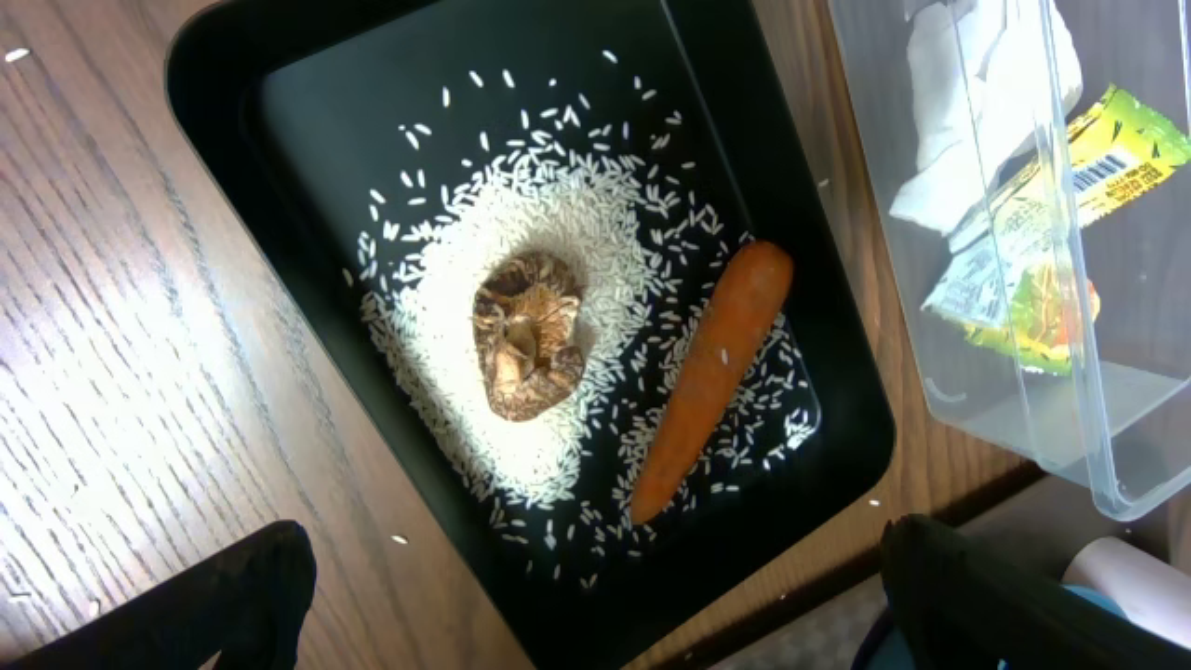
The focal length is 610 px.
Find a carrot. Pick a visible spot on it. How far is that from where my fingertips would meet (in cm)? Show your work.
Where the fingertips would meet: at (593, 550), depth ≈ 9.5 cm
Carrot: at (741, 309), depth ≈ 25.2 cm
Forward = object depth - fingertip depth = 25.2 - 9.5 = 15.7 cm
Right of the fingertips ≈ 6.0 cm
Down from the fingertips ≈ -4.5 cm
Distance = √(forward² + right² + down²) = √(15.7² + 6.0² + (-4.5)²) = 17.4 cm
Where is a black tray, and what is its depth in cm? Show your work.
Pixel: (693, 40)
Edge pixels: (348, 380), (781, 97)
Size in the image = √((781 - 348)² + (380 - 97)²) = 517 px
True size ≈ 19.6 cm
Distance from the camera = focal length × true size / size in the image = 610 × 19.6 / 517 = 23.1 cm
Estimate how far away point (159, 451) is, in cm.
21.9
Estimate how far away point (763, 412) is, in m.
0.296
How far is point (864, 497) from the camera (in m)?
0.330
